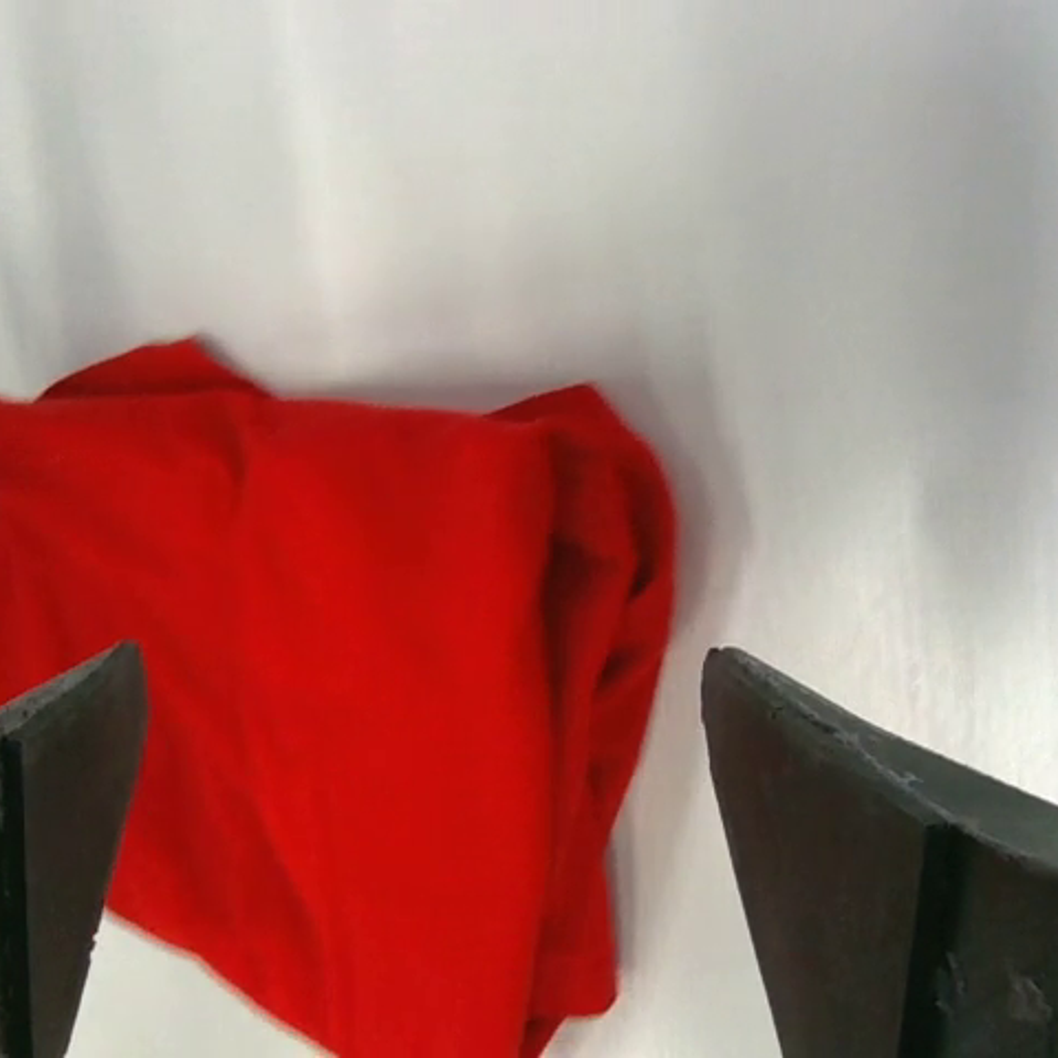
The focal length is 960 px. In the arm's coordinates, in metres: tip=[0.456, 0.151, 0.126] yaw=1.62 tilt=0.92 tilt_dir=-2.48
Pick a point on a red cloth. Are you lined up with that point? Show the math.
Red cloth: at (380, 574)
Going straight down, the gripper lands at: (693, 562)
Error right in the image ~ -0.076 m
Error up in the image ~ -0.008 m
Image right, in the arm's axes = (cos(yaw), sin(yaw)) = (cos(1.62), sin(1.62)) = (-0.049, 0.999)
Image up, in the arm's axes = (-sin(yaw), cos(yaw)) = (-0.999, -0.049)
Move = error right * image right + error up * image up = -0.076 * (-0.049, 0.999) + (-0.008) * (-0.999, -0.049) = (0.012, -0.076) m
Goal = tip + move = (0.456, 0.151) + (0.012, -0.076) = (0.468, 0.075) m
Distance to move = sqrt(0.012**2 + (-0.076)**2) = 0.077 m
Lined up (within 0.02 m)? 0.077 >= 0.02, so no
